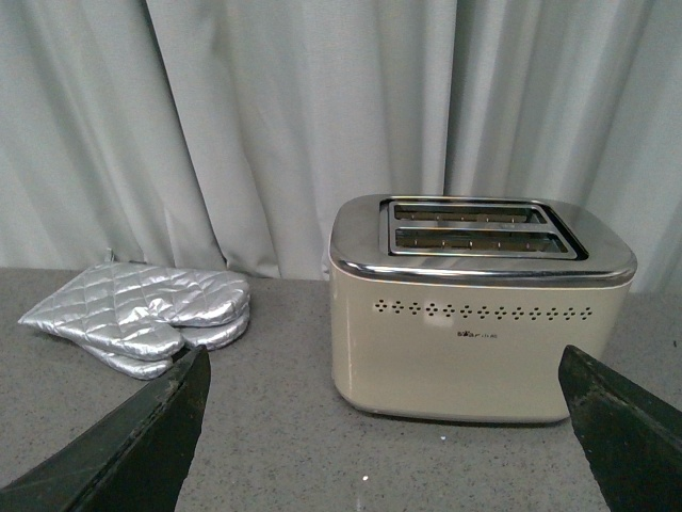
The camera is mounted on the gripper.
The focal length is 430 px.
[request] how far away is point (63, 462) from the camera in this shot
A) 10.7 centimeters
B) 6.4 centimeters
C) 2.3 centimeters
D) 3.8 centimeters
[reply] B)
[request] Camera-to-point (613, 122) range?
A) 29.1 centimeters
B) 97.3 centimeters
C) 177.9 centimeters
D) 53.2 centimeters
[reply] D)
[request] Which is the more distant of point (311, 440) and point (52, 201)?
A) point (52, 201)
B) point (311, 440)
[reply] A)
